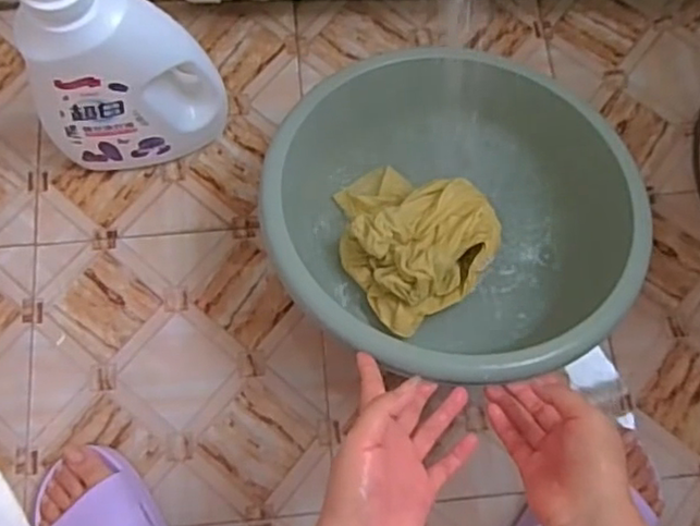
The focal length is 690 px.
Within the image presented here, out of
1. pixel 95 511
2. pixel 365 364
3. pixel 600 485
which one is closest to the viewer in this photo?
pixel 600 485

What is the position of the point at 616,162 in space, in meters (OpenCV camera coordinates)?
(0.247, -0.093, 0.638)

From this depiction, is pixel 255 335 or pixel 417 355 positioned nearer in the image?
pixel 417 355

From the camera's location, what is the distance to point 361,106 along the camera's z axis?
2.264ft

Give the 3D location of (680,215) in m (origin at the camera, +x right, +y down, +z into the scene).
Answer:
(0.364, -0.053, 0.758)

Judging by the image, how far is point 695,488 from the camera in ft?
2.220

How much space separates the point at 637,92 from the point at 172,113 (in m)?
0.529

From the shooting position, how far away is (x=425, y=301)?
0.660 meters

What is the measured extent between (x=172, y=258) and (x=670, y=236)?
0.541 metres

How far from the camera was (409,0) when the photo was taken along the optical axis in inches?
32.58

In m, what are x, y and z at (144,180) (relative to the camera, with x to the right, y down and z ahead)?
(-0.229, -0.092, 0.762)

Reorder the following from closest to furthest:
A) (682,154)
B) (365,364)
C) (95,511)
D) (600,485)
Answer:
(600,485) → (365,364) → (95,511) → (682,154)

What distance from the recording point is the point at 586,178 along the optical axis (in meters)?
0.662

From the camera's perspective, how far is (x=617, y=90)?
0.804 m

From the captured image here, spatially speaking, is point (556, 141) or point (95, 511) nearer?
point (95, 511)

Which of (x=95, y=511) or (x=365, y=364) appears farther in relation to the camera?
(x=95, y=511)

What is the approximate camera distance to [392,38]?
81.1cm

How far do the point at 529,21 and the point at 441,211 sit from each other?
0.315 meters

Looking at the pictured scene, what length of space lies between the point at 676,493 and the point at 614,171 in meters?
0.319

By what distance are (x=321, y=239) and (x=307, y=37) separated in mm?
262

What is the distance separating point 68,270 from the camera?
72.8cm

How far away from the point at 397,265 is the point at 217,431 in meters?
0.245

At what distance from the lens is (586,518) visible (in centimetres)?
42.3
